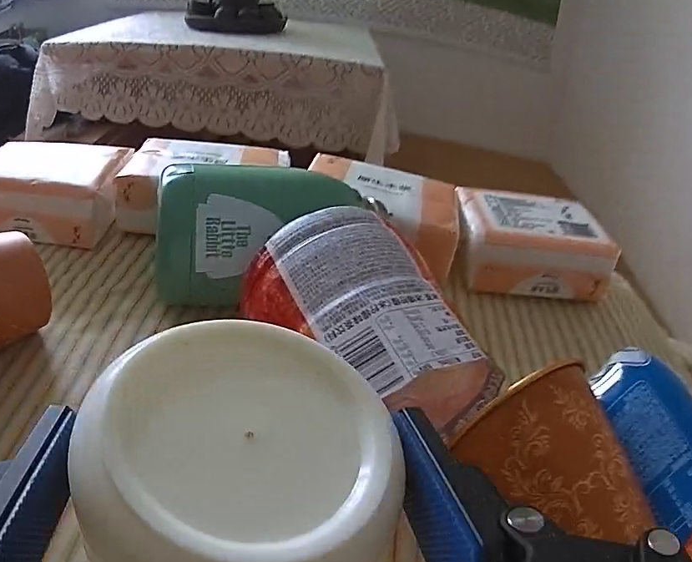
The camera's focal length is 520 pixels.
Find which of the point @ column 356, row 291 and the point at column 284, row 361 lies farther from the camera. The point @ column 356, row 291
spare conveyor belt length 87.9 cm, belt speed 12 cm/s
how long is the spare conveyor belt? 87.9 cm
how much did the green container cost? Can't tell from the photo.
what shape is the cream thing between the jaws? It's round, with a flat circular face toward the camera.
Not the pixel distance, the real one: how far is the point @ column 356, row 291 from the point at column 410, row 225? No need to be exact. 0.15 m
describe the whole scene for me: A gripper with blue-padded jaws is around a round, cream-colored object in the foreground, on a surface with a striped cover. Behind it are a green container, a printed container with a barcode, an orange patterned cup, a blue item and several orange-and-white packs. A small table with a white lace cloth stands in the background.
